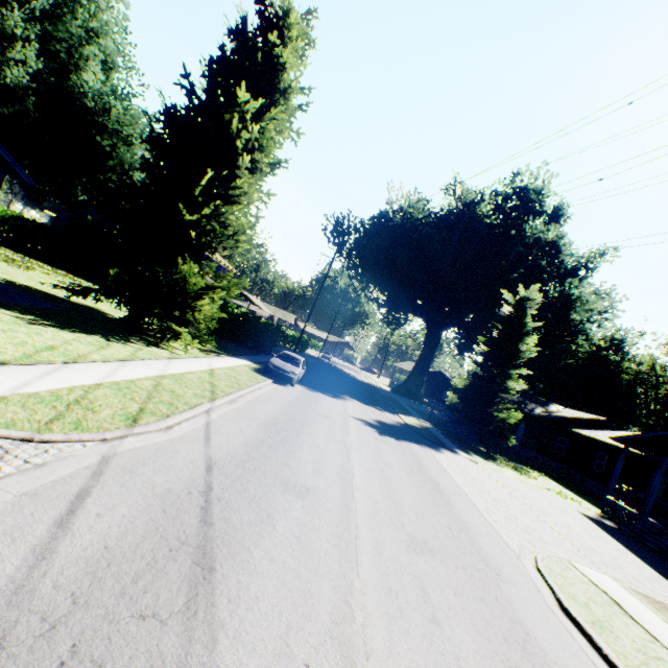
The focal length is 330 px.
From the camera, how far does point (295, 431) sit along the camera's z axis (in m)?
10.8

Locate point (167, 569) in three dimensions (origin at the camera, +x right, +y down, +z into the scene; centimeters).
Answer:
(-184, 260, 369)

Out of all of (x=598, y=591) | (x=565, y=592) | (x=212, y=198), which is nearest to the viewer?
(x=565, y=592)

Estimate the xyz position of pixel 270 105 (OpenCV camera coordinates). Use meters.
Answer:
(-3.10, -11.19, 16.39)

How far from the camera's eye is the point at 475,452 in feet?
78.2

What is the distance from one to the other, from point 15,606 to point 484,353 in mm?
29216

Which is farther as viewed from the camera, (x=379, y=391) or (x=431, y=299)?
(x=431, y=299)

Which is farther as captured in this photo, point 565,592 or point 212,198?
point 212,198

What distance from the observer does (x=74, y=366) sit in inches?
321

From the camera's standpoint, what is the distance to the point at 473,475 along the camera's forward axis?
1515cm

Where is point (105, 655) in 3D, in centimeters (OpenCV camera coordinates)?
(-182, 256, 266)

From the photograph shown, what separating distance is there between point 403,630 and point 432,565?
7.10 ft

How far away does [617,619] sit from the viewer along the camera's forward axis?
683 cm

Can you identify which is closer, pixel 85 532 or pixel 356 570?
pixel 85 532

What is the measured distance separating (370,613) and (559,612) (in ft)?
15.6

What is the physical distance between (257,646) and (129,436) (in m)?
4.32

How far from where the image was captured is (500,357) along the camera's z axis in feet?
84.7

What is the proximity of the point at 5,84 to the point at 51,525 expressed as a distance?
2751 cm

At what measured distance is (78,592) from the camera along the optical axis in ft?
10.0

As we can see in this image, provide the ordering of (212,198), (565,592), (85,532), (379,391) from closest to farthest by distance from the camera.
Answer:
(85,532)
(565,592)
(212,198)
(379,391)

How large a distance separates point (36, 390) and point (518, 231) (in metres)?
53.5

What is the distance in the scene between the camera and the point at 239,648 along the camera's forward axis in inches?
124

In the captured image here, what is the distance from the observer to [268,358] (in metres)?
27.2
